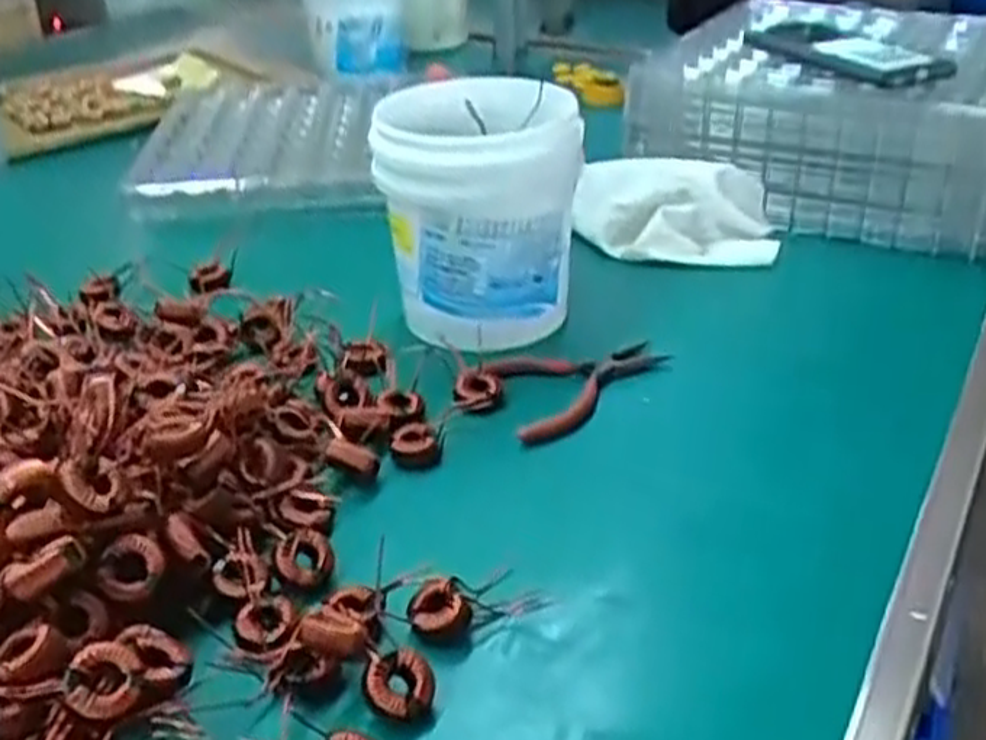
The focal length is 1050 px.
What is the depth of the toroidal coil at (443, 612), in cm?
44.2
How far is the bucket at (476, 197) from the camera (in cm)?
65.4
